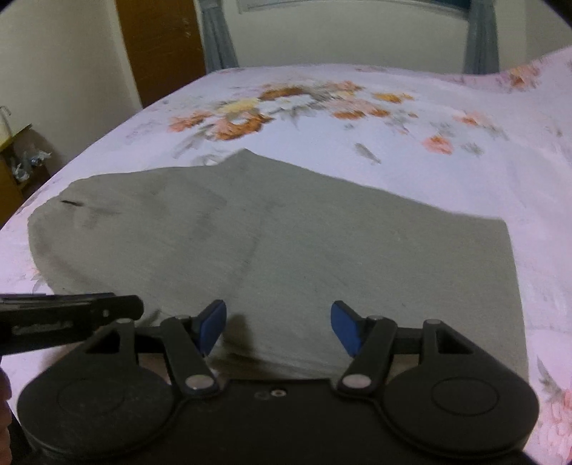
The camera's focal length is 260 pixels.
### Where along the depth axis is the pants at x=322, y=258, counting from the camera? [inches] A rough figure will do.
8 inches

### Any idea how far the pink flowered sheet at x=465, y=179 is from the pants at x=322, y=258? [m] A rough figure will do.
0.24 metres

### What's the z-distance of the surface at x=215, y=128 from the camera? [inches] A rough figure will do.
19 inches

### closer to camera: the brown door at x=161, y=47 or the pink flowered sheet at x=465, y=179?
the pink flowered sheet

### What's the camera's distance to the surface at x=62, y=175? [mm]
486 millimetres

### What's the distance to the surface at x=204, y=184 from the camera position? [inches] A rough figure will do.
12 inches

